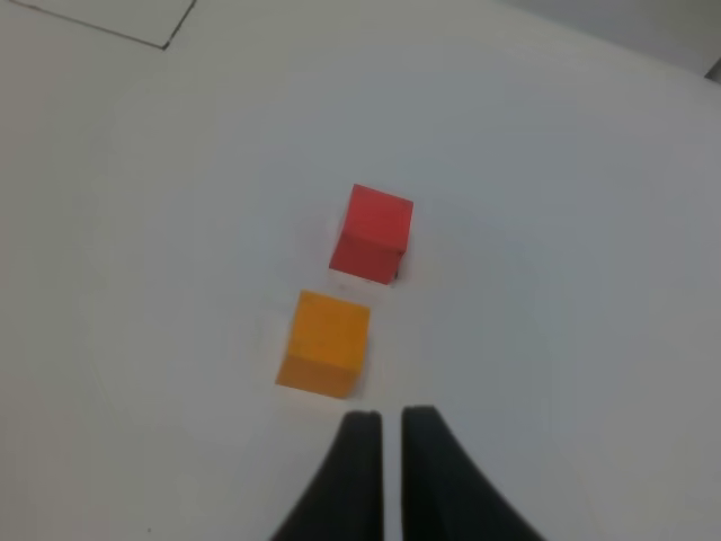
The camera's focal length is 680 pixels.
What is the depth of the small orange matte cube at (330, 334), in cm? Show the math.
True span ≈ 5.2 cm
Edges: (314, 391), (340, 300)
Span in the image = √((340 - 314)² + (391 - 300)²) = 95 px
Distance = focal length × true span / span in the image = 680 × 5.2 / 95 = 37.2 cm
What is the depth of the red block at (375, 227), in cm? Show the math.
True span ≈ 5.4 cm
Edges: (361, 277), (386, 194)
Span in the image = √((386 - 361)² + (277 - 194)²) = 87 px
Distance = focal length × true span / span in the image = 680 × 5.4 / 87 = 42.2 cm
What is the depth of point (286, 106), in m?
0.505
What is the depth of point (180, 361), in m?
0.369
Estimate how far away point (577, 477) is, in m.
0.393
